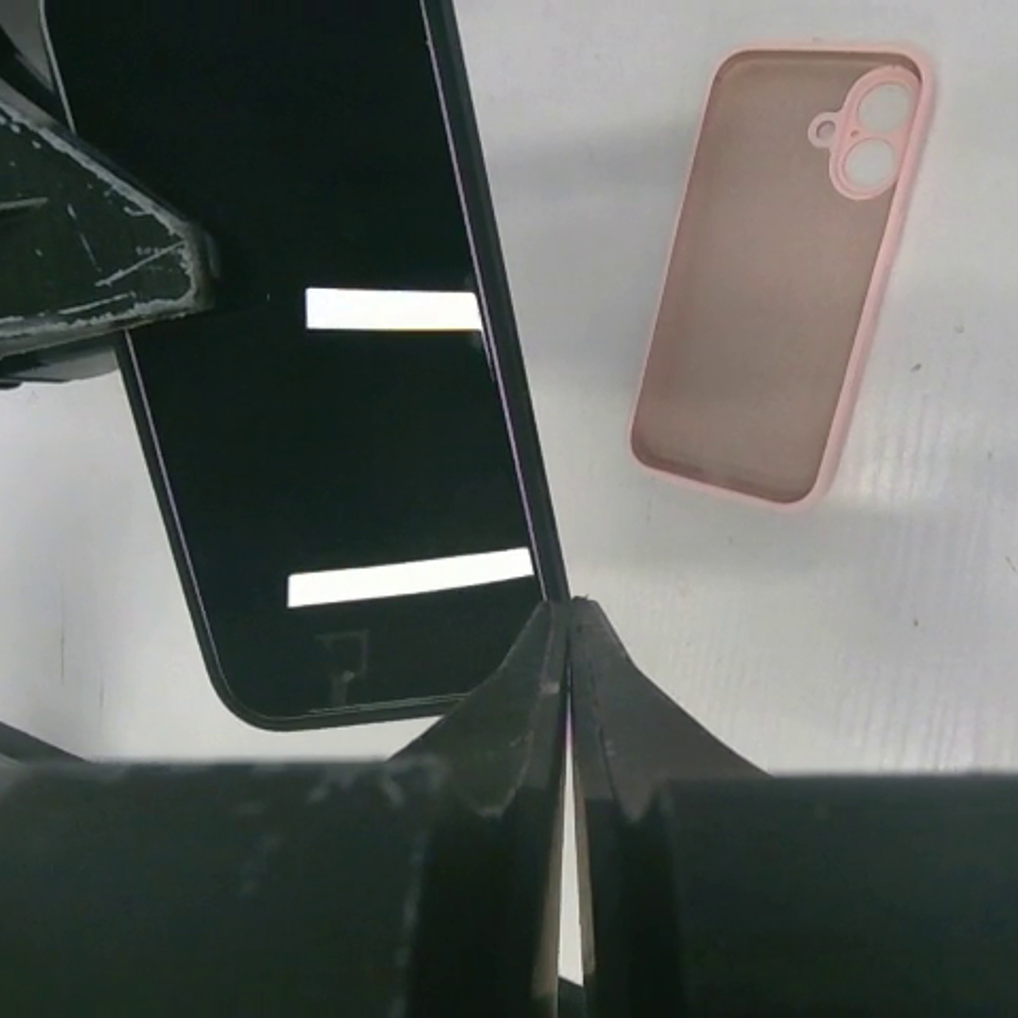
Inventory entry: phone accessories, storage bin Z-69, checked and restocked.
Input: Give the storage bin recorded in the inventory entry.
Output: Bin Z-69
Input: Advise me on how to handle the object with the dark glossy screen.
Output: Grip it gently by its edges and avoid pressing hard tips against the screen.
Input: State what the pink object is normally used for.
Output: Protecting a phone
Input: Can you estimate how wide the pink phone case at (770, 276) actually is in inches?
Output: 3.0 inches.
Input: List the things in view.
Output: A dark phone, a pink phone case and black gripper parts are in view over a white surface.
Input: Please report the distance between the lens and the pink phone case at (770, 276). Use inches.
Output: 11.2 inches.
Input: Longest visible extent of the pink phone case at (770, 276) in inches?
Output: 5.9 inches.
